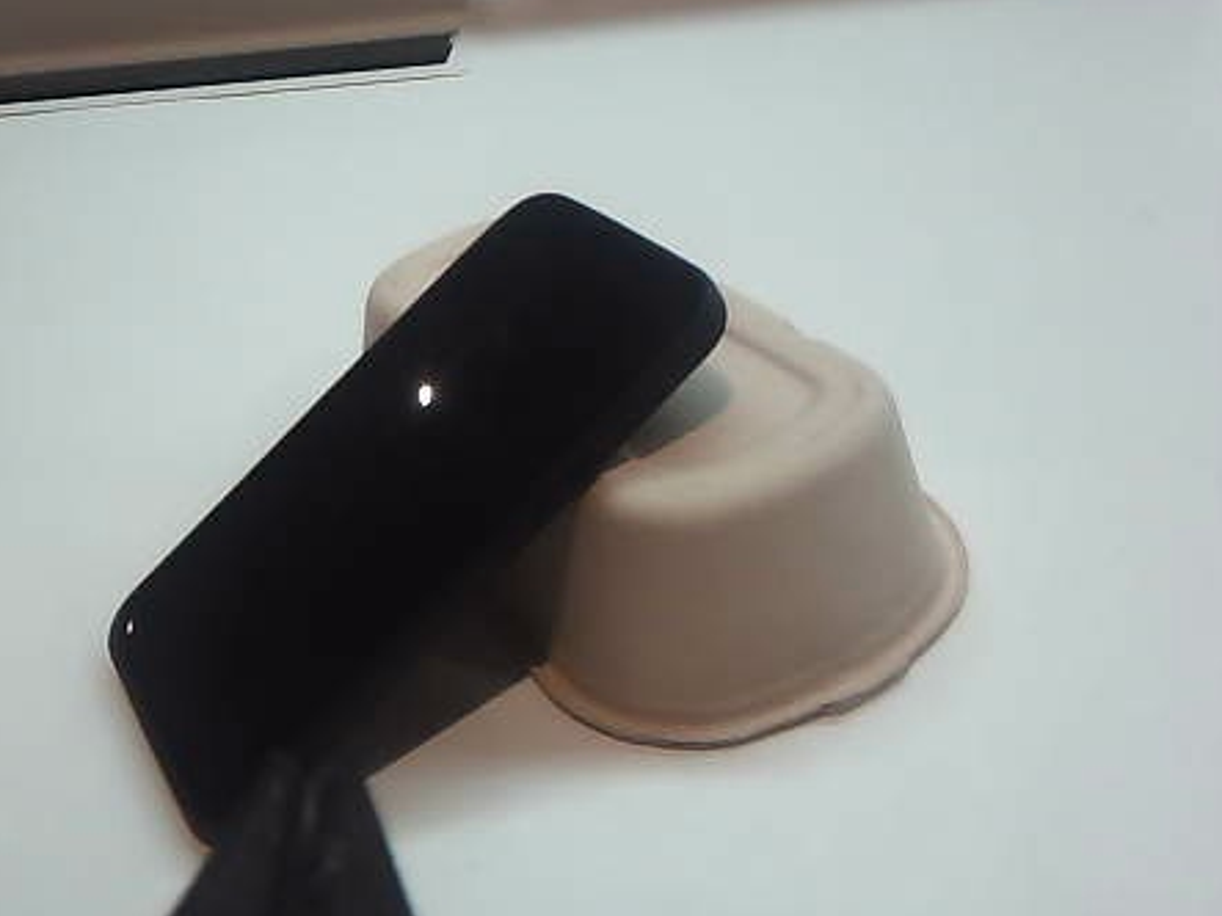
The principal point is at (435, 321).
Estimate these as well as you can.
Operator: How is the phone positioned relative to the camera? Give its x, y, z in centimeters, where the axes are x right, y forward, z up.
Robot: (2.9, 29.8, -0.3)
